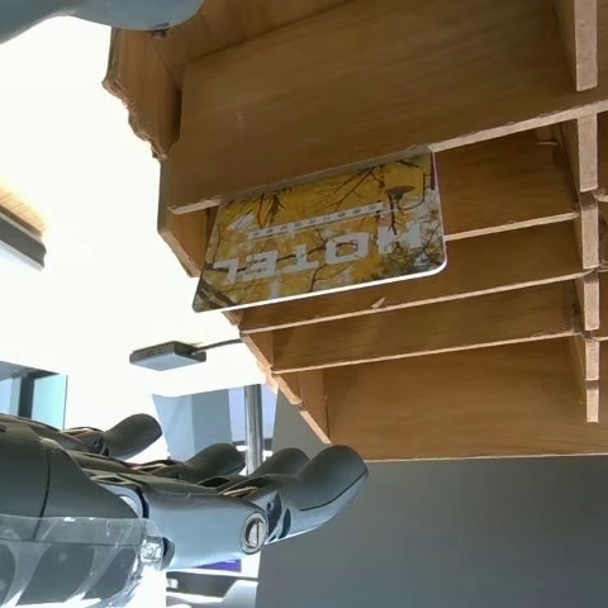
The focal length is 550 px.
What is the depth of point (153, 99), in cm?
16.5
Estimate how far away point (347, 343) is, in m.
0.199
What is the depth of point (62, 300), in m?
0.467
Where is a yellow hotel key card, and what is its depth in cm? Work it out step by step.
Position in the image: (323, 234)
Edges: (206, 252), (440, 211)
Apparent size = √((440 - 206)² + (252 - 211)²) = 238 px
Physical size ≈ 5.6 cm
Distance from the camera = focal length · physical size / apparent size = 550 · 5.6 / 238 = 12.9 cm
